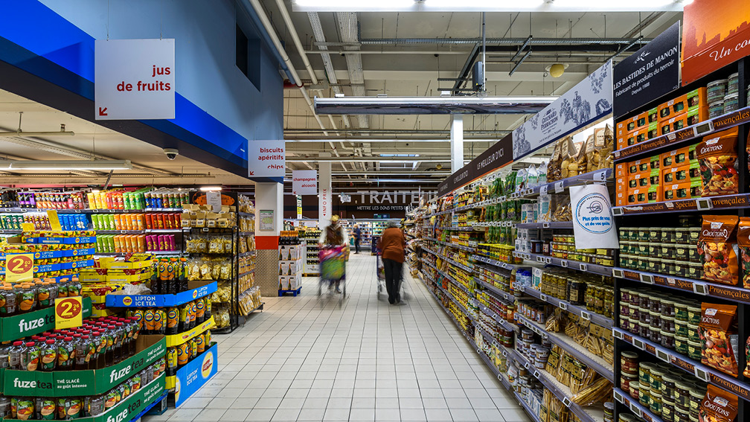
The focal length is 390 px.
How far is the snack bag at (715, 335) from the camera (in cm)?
154.5
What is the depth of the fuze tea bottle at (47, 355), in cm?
268.9
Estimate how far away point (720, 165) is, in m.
1.540
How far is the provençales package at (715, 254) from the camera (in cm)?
154.5
